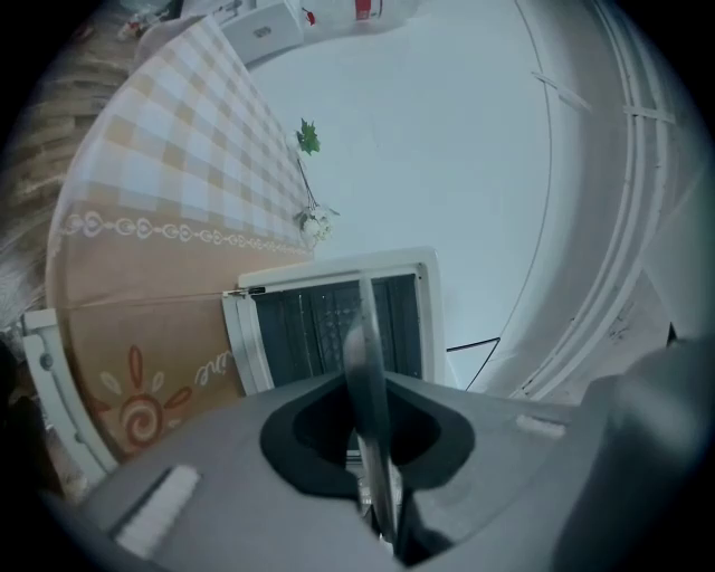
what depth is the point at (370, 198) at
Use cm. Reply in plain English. Roughly 70.6 centimetres from the viewpoint.
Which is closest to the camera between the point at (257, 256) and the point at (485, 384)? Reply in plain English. The point at (257, 256) is in front.
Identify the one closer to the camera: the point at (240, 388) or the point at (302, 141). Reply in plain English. That's the point at (240, 388).
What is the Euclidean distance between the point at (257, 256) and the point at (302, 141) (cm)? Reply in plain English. Roughly 39.4 centimetres.
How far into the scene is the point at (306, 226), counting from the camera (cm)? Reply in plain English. 46.8 centimetres from the camera.
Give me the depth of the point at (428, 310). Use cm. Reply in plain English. Close to 17.8 centimetres.
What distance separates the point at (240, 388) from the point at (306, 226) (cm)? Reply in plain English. I'd say 42.9 centimetres.
